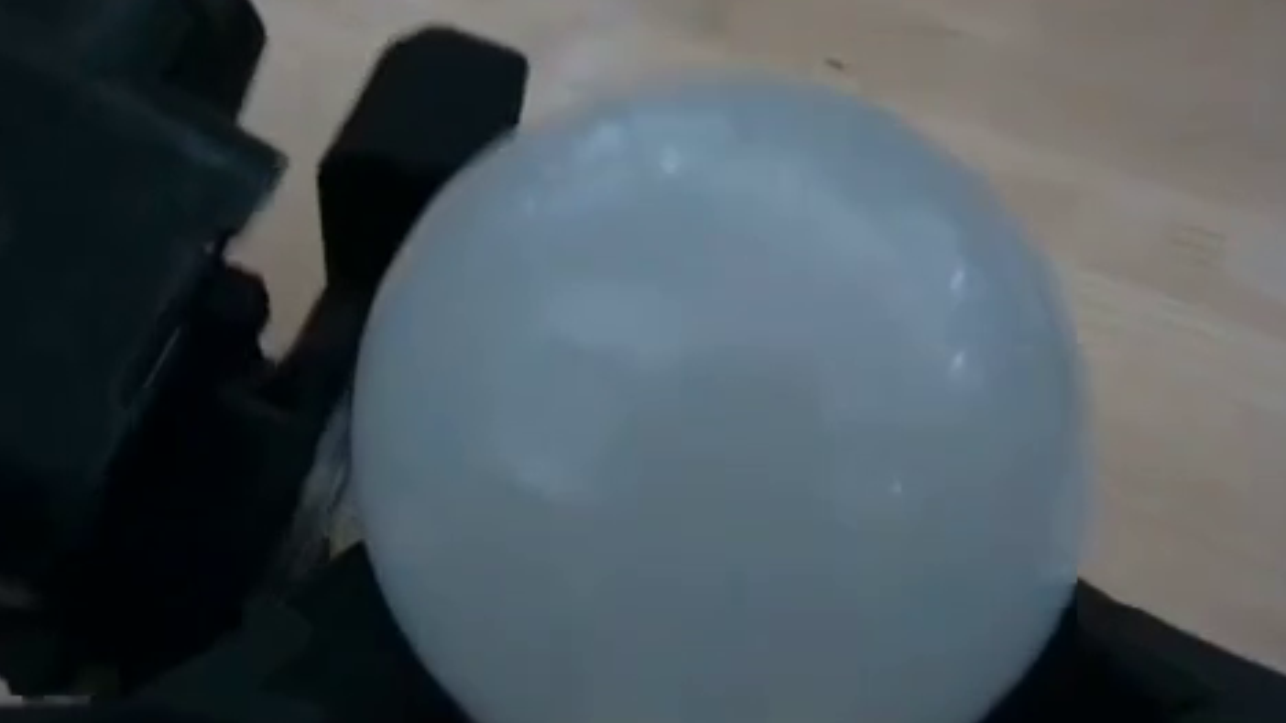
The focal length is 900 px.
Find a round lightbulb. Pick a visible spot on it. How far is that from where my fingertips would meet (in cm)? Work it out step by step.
Where the fingertips would meet: at (686, 511), depth ≈ 10.9 cm
Round lightbulb: at (718, 427), depth ≈ 6.6 cm
Ahead = object depth - fingertip depth = 6.6 - 10.9 = -4.3 cm
Right of the fingertips ≈ -0.2 cm
Down from the fingertips ≈ -1.3 cm
Distance = √(ahead² + right² + down²) = √((-4.3)² + (-0.2)² + (-1.3)²) = 4.5 cm
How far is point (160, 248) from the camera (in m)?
0.085
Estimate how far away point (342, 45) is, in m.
0.333
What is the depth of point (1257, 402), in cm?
22.0
